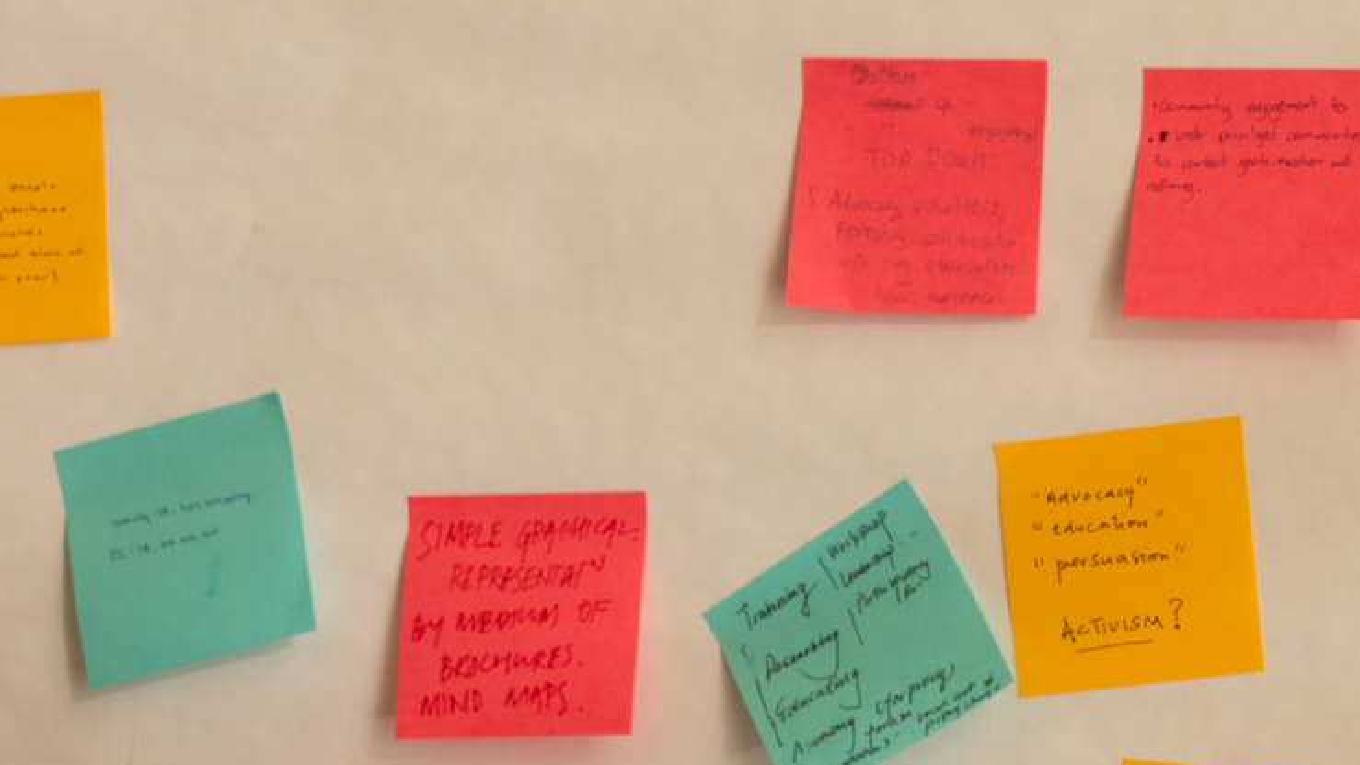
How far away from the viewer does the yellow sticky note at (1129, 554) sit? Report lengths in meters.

approx. 0.952 m

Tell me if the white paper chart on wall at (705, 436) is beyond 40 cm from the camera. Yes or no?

yes

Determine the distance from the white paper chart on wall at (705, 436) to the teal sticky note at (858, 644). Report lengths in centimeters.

approx. 7.9 cm

